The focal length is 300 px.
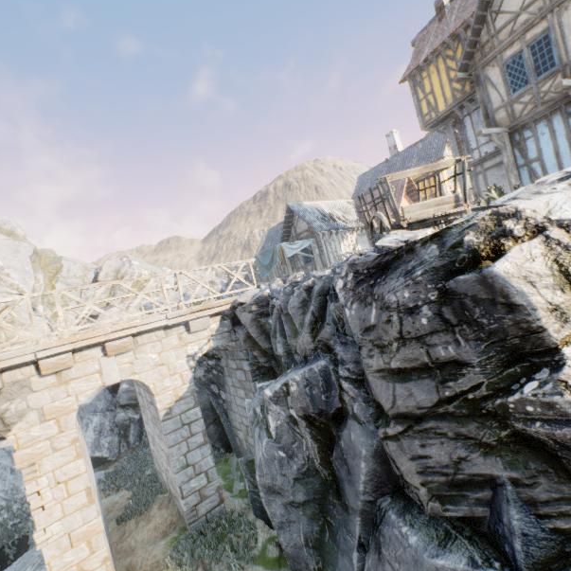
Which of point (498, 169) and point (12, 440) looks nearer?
point (12, 440)

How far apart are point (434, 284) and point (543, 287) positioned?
3.85 ft

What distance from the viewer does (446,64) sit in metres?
15.8

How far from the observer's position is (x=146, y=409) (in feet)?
34.1

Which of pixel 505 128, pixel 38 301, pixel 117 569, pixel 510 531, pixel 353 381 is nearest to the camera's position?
pixel 510 531

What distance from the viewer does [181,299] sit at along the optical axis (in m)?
9.02

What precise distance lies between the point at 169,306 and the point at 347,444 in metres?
6.03

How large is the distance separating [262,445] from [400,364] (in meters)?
4.28

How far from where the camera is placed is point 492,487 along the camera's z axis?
13.5 ft

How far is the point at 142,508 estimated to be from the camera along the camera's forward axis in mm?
10183

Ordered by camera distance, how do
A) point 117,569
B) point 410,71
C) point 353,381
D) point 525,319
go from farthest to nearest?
point 410,71 > point 117,569 > point 353,381 > point 525,319

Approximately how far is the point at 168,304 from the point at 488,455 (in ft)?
26.1

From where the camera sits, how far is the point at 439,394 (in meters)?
4.32

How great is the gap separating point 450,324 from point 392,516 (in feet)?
11.2

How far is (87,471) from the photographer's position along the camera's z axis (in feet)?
24.7

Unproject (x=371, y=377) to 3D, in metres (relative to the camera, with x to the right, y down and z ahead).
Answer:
(1.44, 1.54, 5.04)

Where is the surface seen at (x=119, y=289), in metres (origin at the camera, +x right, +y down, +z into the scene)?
(-14.72, 0.37, 26.81)

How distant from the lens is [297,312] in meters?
6.98

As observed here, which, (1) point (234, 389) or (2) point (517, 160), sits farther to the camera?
(2) point (517, 160)

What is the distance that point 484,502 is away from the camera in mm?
4196

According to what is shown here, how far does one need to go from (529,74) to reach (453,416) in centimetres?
1369

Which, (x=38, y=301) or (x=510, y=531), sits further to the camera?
(x=38, y=301)

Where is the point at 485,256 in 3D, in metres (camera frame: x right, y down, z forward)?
(2.60, -0.38, 3.98)
